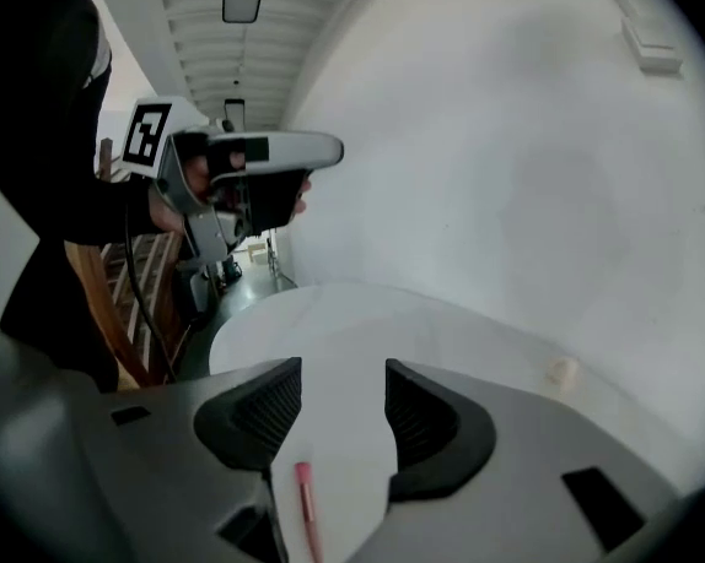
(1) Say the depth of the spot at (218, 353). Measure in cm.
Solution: 35.3 centimeters
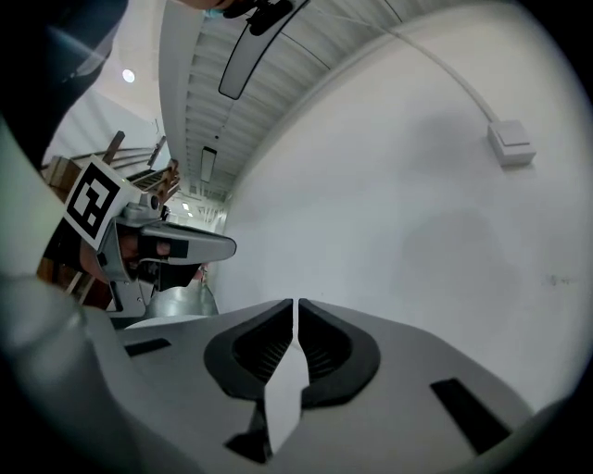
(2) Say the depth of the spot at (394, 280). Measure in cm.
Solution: 27.3 centimeters
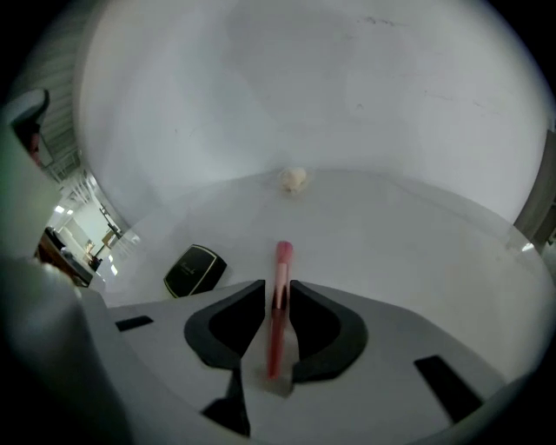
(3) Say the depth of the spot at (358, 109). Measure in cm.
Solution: 19.1 centimeters
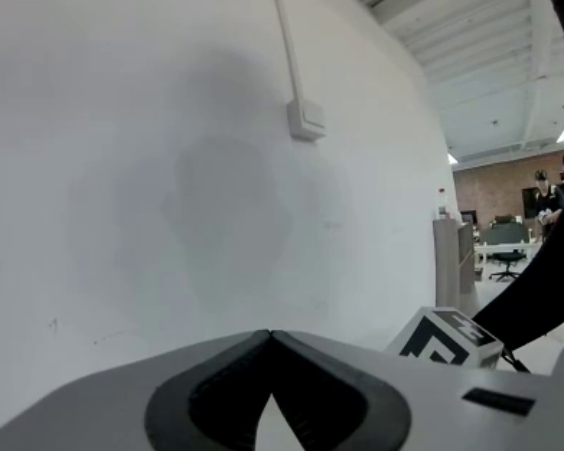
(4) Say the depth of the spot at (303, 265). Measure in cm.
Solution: 48.0 centimeters
